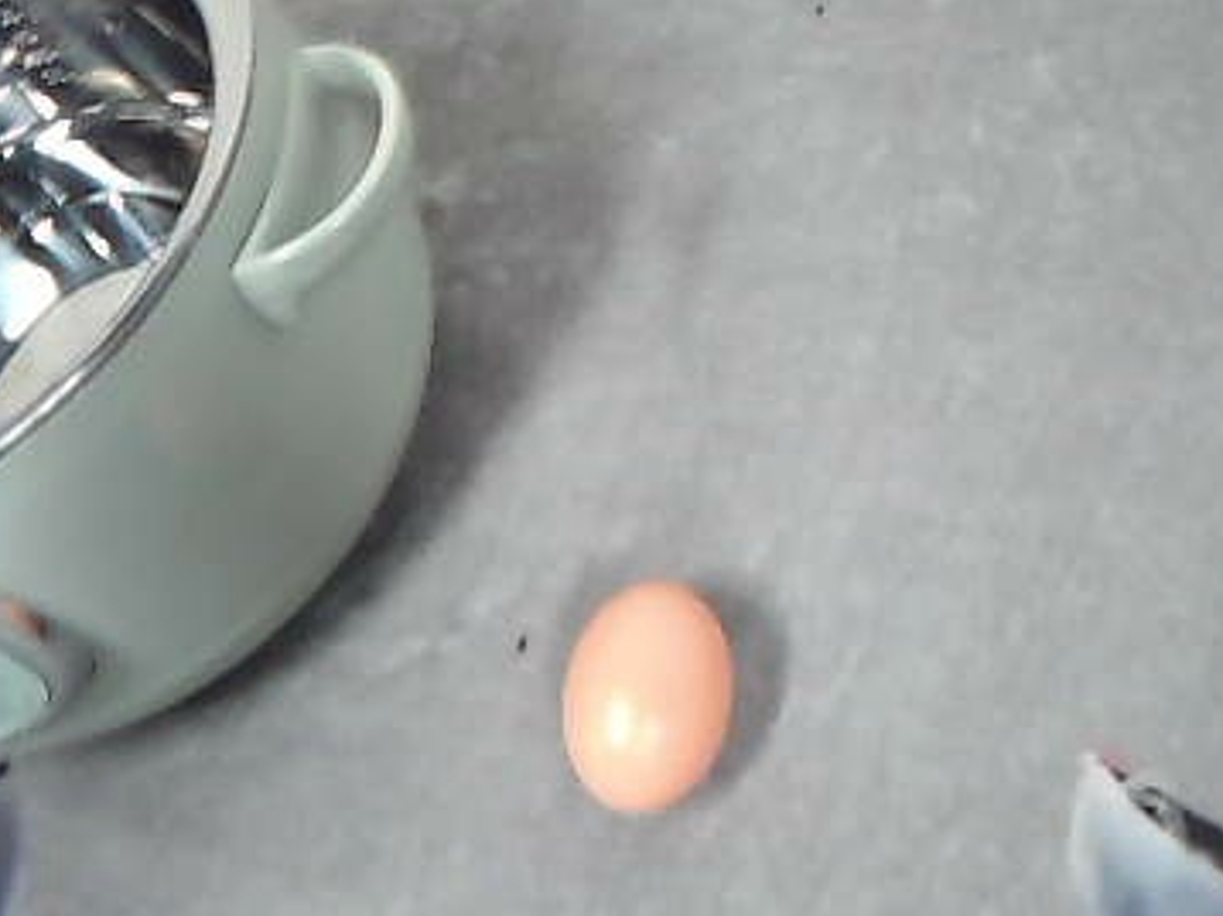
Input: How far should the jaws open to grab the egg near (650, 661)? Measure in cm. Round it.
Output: 4
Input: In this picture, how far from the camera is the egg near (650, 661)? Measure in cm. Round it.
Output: 38
